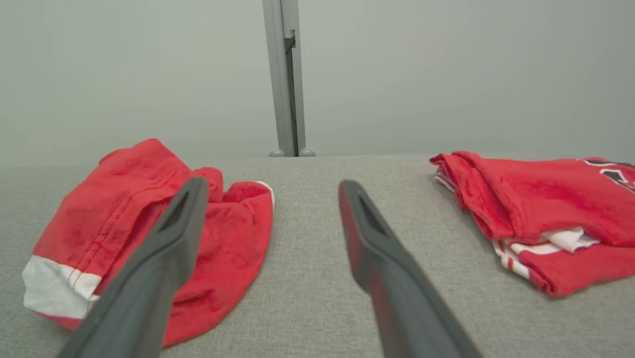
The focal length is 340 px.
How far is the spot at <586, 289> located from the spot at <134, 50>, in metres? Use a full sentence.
A straight line from the spot at <586, 289> to the spot at <134, 50> would be 0.799 metres long.
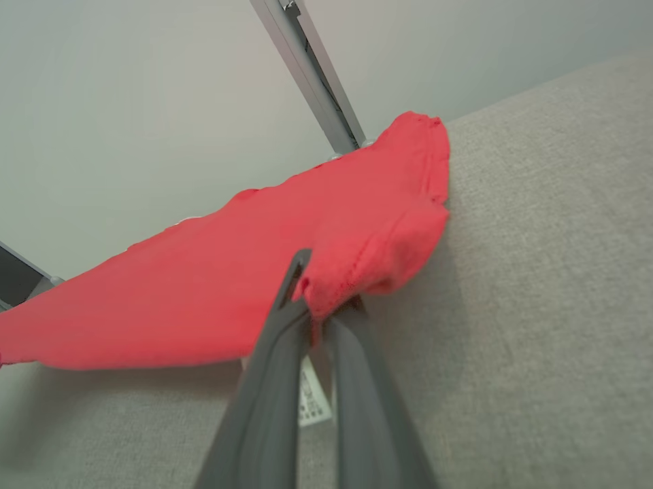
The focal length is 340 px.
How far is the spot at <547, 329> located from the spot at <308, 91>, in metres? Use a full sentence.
A straight line from the spot at <547, 329> to the spot at <308, 91> would be 0.513 metres long.
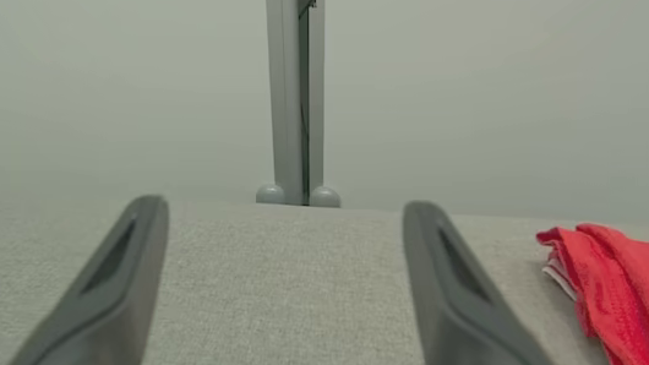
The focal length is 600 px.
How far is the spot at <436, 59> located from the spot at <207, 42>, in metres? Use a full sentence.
A straight line from the spot at <436, 59> to the spot at <207, 42> would be 0.264 metres long.
